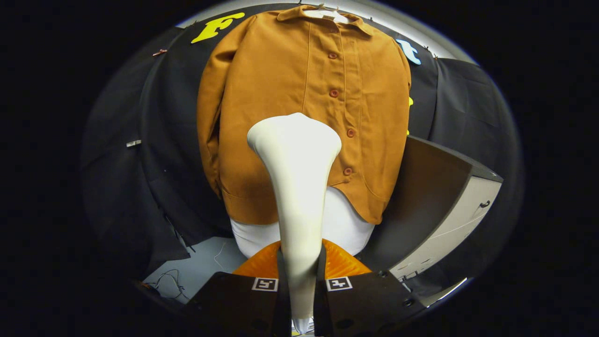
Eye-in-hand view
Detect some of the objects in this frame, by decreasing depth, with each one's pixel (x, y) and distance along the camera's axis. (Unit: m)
- white mannequin torso: [342, 225]; 0.313 m
- brown button-up shirt: [353, 78]; 0.210 m

